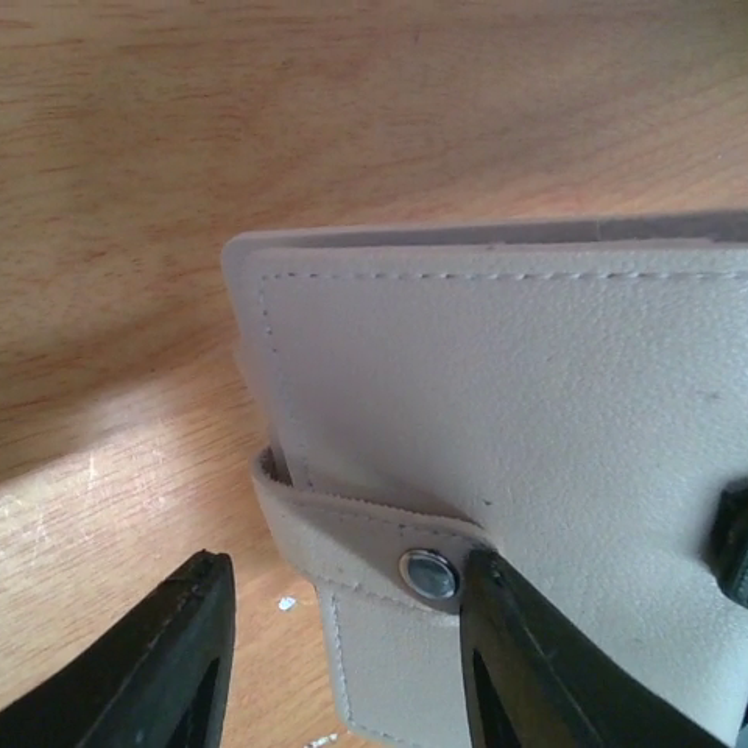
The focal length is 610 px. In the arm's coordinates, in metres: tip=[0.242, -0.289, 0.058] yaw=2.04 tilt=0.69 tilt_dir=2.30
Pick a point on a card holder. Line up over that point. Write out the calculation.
Card holder: at (550, 393)
Spot straight below the gripper: (344, 583)
Error right in the picture: about 0.013 m
Error up in the picture: about 0.036 m
Picture right, in the arm's axes = (cos(yaw), sin(yaw)) = (cos(2.04), sin(2.04)) = (-0.452, 0.892)
Picture up, in the arm's axes = (-sin(yaw), cos(yaw)) = (-0.892, -0.452)
Move = error right * picture right + error up * picture up = 0.013 * (-0.452, 0.892) + 0.036 * (-0.892, -0.452) = (-0.038, -0.005) m
New position = tip + move = (0.242, -0.289) + (-0.038, -0.005) = (0.204, -0.294) m
Length of the move = sqrt((-0.038)^2 + (-0.005)^2) = 0.038 m
Already lined up (within 0.02 m)? 0.038 >= 0.02, so no
